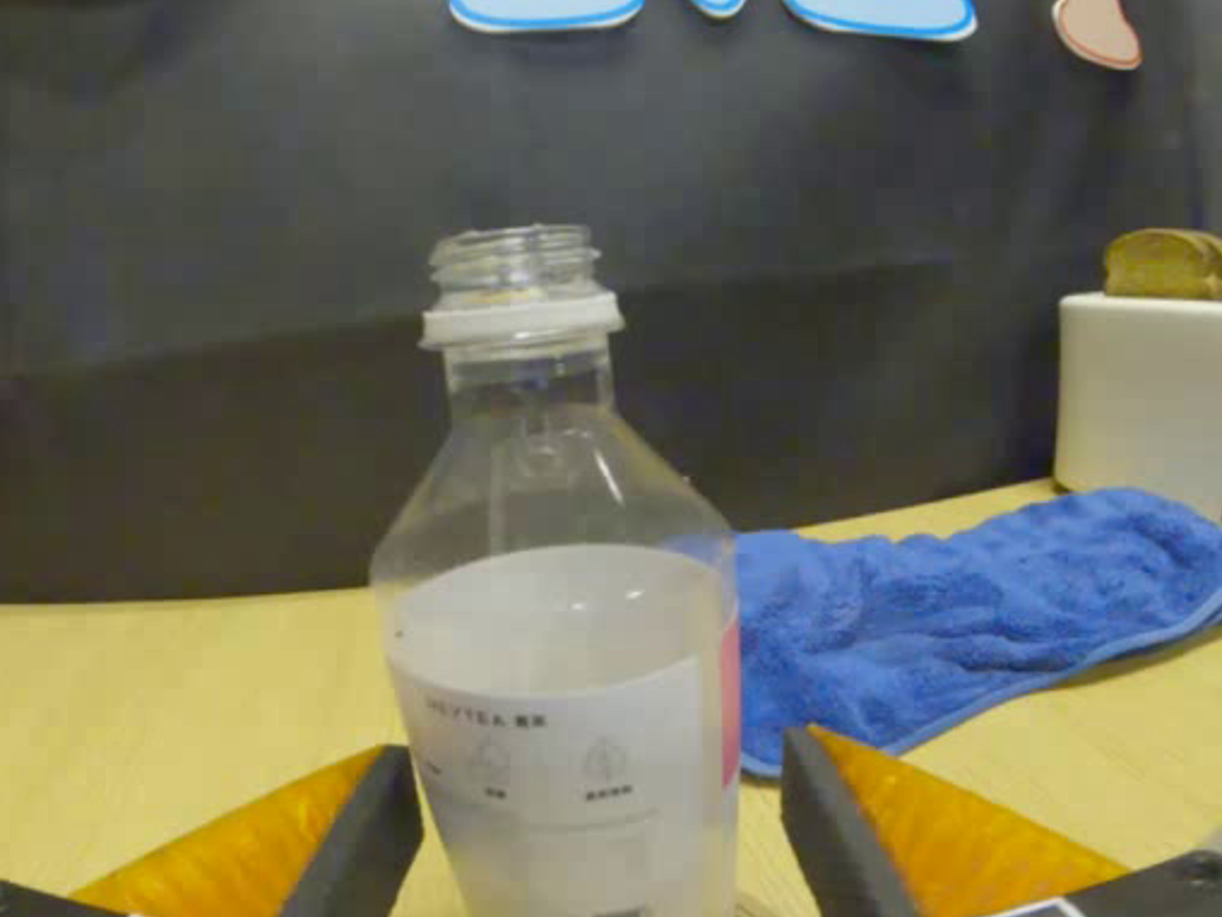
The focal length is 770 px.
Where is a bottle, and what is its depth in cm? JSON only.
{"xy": [561, 552], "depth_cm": 11.1}
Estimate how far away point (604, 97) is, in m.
0.47
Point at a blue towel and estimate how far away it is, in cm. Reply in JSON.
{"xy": [905, 631], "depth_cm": 33.3}
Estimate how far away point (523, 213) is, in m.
0.47
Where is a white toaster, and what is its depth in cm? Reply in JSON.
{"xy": [1203, 383], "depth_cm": 40.2}
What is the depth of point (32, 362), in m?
0.42
